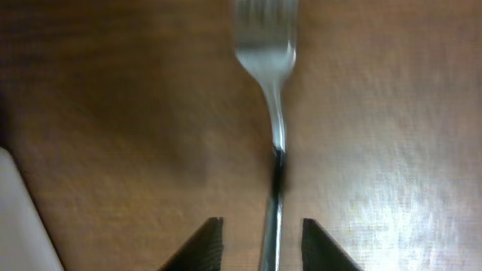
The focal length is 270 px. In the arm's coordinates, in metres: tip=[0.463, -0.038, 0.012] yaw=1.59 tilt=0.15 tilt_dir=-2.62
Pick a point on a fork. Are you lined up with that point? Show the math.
Fork: pixel (265, 5)
Going straight down, the gripper lands at: (261, 201)
Gap right in the image ≈ 0.000 m
Gap up in the image ≈ 0.076 m
Image right, in the arm's axes = (cos(yaw), sin(yaw)) = (cos(1.59), sin(1.59)) = (-0.019, 1.000)
Image up, in the arm's axes = (-sin(yaw), cos(yaw)) = (-1.000, -0.019)
Move = gap right · image right + gap up · image up = 0.000 · (-0.019, 1.000) + 0.076 · (-1.000, -0.019) = (-0.076, -0.001) m
Target = tip + move = (0.463, -0.038) + (-0.076, -0.001) = (0.387, -0.039) m
Length of the move = √((-0.076)² + (-0.001)²) = 0.076 m
Lined up (within 0.02 m)? 0.076 ≥ 0.02, so no
